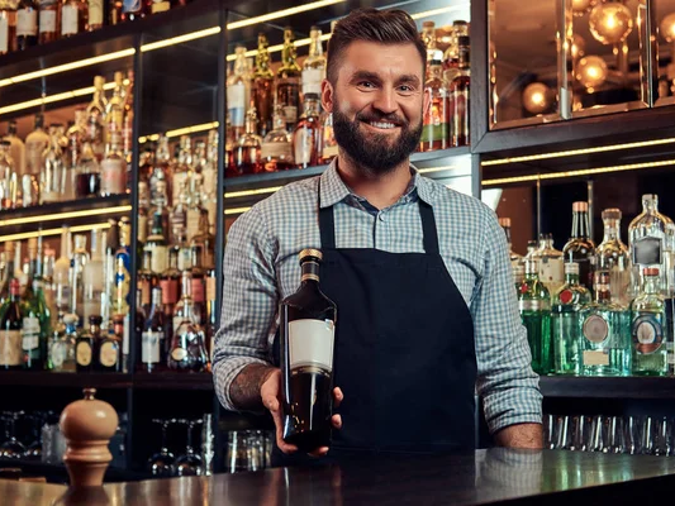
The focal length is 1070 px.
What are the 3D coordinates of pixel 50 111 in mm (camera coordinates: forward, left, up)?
(4340, 1159, 569)

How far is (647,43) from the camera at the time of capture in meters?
2.47

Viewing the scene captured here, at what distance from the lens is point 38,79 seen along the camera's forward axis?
416 cm

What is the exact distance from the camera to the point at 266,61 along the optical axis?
136 inches

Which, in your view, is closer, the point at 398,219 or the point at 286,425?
the point at 286,425

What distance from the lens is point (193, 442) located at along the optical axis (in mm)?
3587

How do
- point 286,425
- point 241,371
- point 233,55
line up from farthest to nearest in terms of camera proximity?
point 233,55, point 241,371, point 286,425

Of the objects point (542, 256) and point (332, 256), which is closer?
point (332, 256)

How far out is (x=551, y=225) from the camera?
2.92m

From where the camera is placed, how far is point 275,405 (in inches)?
64.5

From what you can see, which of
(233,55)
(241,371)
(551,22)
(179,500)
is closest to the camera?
(179,500)

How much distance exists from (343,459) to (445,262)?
0.55m

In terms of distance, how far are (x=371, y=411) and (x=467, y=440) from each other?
22 cm

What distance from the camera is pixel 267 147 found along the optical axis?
3.27 meters

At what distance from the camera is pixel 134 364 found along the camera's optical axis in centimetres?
347

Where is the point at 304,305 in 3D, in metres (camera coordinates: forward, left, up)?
(1.58, 0.05, -0.08)

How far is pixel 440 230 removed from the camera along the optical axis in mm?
2190

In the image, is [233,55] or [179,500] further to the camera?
[233,55]

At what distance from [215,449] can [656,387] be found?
1.39 m

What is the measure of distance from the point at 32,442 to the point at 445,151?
2142 millimetres

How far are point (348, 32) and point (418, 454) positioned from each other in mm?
893

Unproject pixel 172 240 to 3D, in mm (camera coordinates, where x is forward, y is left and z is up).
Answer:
(3615, 553, 40)

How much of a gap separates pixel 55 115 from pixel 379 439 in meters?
2.85
